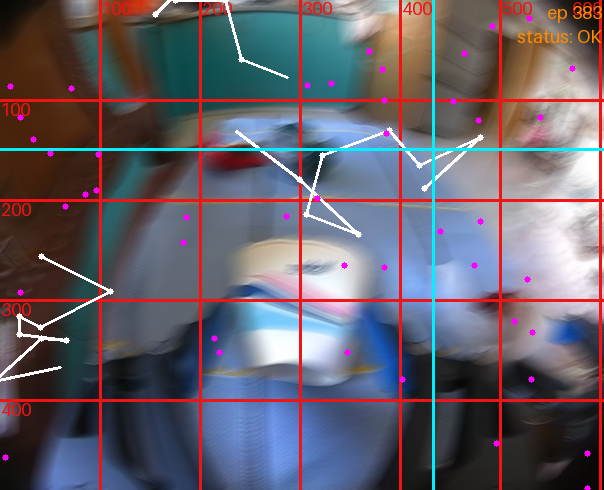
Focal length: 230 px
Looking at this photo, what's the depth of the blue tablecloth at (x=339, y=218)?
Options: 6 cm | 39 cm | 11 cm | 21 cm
21 cm
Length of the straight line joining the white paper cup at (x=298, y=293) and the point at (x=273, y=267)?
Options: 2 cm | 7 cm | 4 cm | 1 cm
2 cm
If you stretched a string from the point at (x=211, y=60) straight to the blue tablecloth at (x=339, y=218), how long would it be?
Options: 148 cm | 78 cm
148 cm
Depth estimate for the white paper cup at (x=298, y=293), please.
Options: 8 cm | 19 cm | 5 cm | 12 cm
12 cm
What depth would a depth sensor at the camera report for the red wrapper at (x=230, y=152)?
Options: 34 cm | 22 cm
22 cm
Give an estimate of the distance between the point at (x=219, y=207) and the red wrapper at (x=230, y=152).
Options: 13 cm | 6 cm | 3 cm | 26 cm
6 cm
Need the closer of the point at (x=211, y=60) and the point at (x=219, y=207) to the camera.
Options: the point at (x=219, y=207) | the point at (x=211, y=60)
the point at (x=219, y=207)
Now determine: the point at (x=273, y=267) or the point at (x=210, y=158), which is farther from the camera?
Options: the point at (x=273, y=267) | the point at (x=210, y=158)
the point at (x=210, y=158)
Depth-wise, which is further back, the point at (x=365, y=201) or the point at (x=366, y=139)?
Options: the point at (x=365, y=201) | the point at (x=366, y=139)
the point at (x=366, y=139)
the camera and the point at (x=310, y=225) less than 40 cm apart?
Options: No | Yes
Yes
